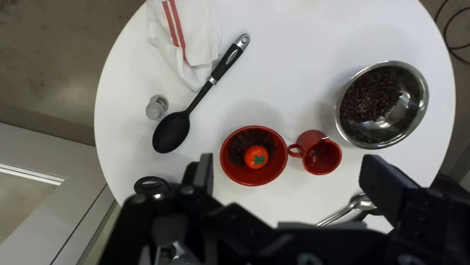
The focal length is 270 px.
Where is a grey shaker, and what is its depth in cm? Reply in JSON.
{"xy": [156, 106], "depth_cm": 59.6}
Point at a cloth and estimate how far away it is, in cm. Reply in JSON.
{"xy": [198, 40], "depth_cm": 57.9}
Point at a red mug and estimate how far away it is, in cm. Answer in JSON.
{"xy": [312, 140], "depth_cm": 65.0}
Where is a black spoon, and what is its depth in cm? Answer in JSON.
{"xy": [171, 133], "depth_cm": 64.2}
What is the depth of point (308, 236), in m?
0.092
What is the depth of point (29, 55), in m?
1.335
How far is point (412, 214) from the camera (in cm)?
9.5
